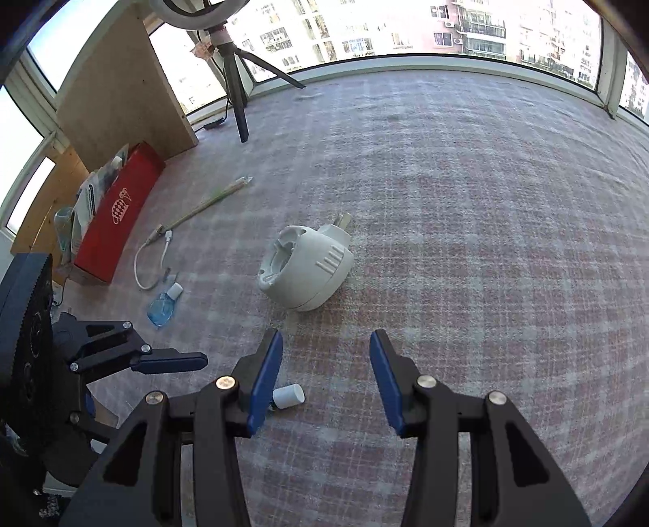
hey which is further back, point x=304, y=365 or point x=403, y=70
Answer:
point x=403, y=70
hey which is further back, the tripod seen at x=237, y=89 or point x=189, y=142
Answer:
point x=189, y=142
hey which is further back, point x=397, y=356 or the red box seen at x=118, y=214
Answer:
red box seen at x=118, y=214
